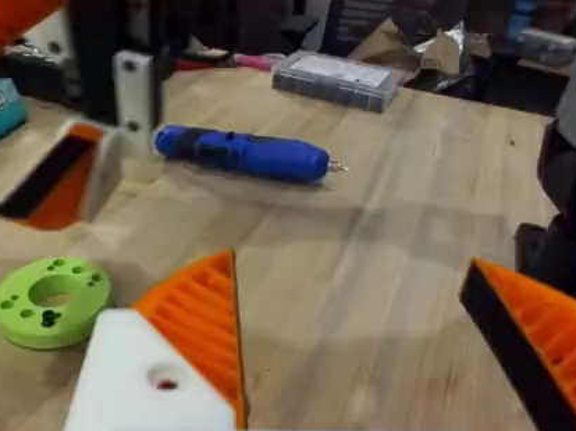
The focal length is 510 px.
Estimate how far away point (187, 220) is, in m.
0.519
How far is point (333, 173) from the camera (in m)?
0.628
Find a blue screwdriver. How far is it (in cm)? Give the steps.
Pixel: (290, 160)
Endpoints: (247, 174), (253, 134)
Span in pixels = √((253 − 247)² + (174 − 134)²) = 40 px
Actual span ≈ 4.6 cm
Depth = focal length × actual span ÷ span in pixels = 510 × 4.6 ÷ 40 = 58.6 cm
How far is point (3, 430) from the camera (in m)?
0.317
